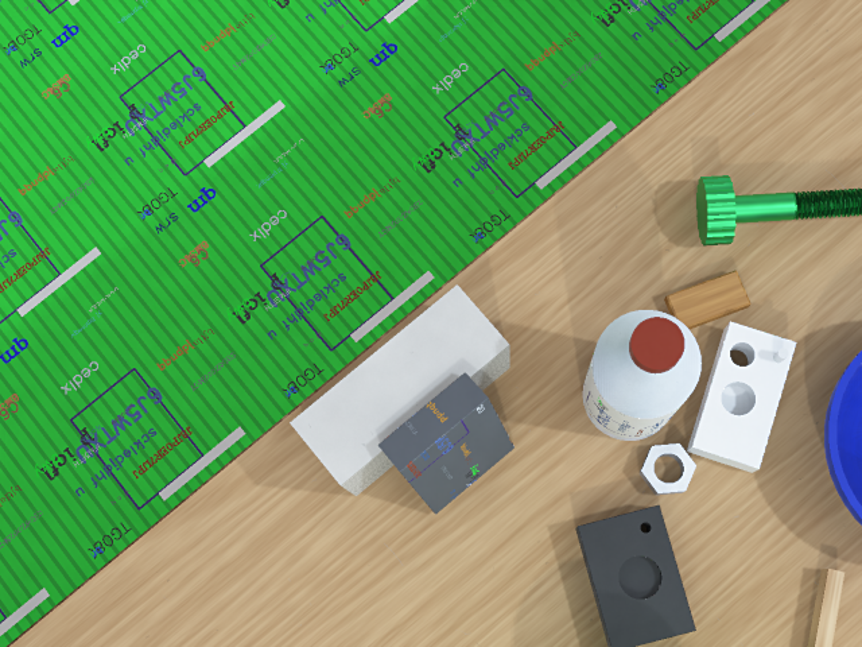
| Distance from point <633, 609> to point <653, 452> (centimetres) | 11 centimeters |
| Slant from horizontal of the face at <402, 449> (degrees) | 15 degrees |
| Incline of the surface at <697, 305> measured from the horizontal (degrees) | 0 degrees |
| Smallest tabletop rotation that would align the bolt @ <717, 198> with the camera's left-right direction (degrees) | 2 degrees |
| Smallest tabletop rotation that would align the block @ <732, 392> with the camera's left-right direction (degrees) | 71 degrees |
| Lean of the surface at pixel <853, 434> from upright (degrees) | 50 degrees |
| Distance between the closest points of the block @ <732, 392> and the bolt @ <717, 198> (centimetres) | 6 centimeters |
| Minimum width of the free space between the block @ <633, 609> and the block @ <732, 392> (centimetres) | 4 centimeters |
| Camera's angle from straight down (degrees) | 13 degrees |
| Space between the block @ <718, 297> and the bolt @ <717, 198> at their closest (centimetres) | 2 centimeters |
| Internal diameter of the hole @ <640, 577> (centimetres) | 3 centimeters |
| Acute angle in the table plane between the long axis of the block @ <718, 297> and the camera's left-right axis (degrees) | 20 degrees |
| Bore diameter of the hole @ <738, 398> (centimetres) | 2 centimeters |
